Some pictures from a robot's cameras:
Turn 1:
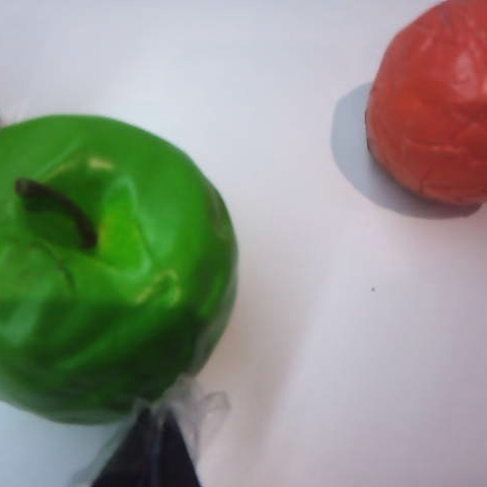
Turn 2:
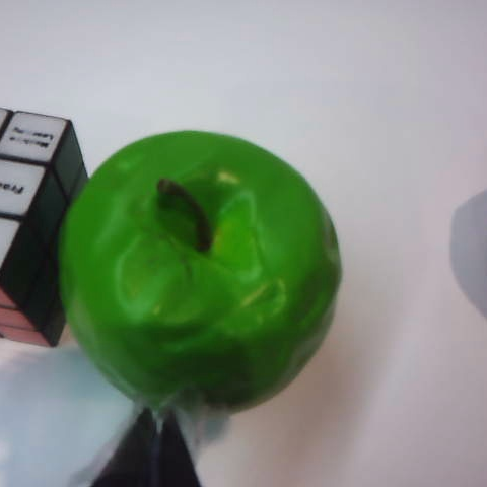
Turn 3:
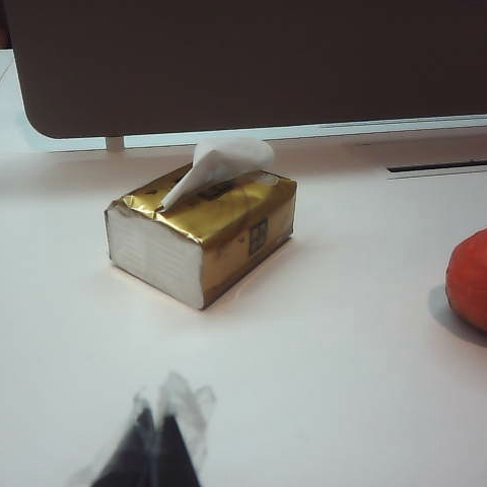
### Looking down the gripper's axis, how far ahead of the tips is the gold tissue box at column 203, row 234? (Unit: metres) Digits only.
0.215

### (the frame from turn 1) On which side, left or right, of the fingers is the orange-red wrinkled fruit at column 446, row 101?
right

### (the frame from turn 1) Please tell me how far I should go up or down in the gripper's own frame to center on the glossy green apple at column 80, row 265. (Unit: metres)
up: 0.028

